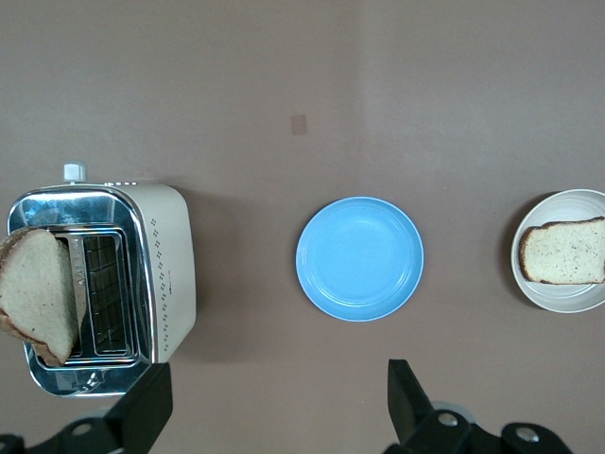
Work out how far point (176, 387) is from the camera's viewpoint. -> Roughly 24.4 inches
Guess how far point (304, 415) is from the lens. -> Roughly 24.8 inches
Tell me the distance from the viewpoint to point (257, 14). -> Roughly 21.1 inches
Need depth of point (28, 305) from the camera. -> Roughly 14.3 inches
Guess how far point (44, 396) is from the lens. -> Roughly 24.4 inches
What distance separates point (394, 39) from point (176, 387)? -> Roughly 26.0 inches
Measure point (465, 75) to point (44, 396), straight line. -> Roughly 34.0 inches
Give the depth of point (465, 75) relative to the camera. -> Roughly 21.7 inches
